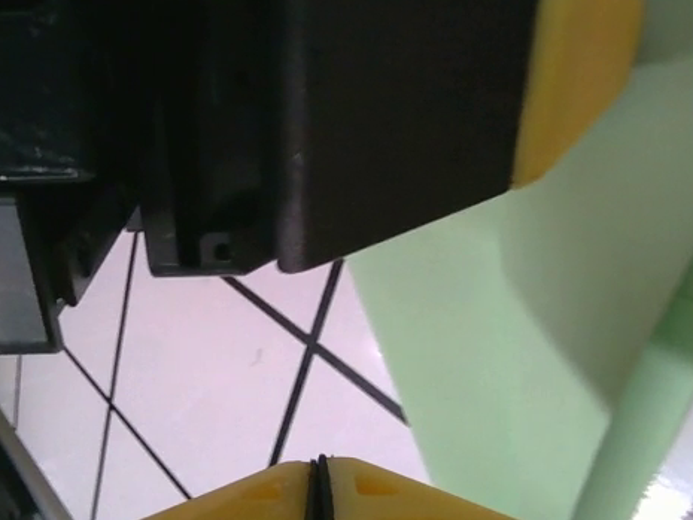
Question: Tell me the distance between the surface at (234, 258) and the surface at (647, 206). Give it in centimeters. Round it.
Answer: About 8cm.

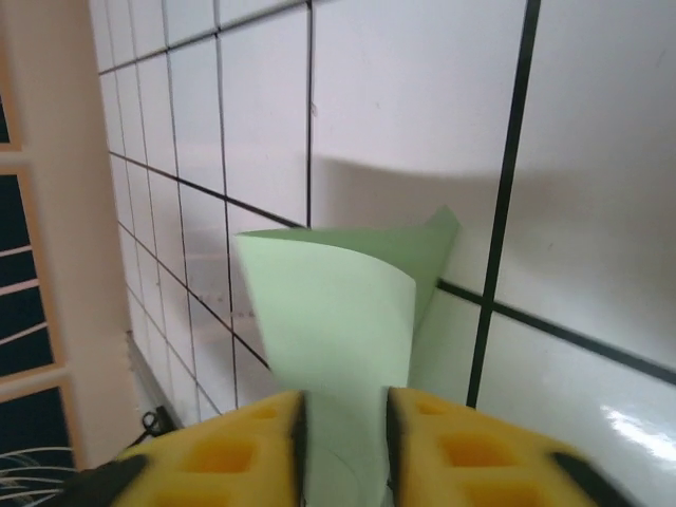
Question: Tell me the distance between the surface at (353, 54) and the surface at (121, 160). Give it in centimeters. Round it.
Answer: About 46cm.

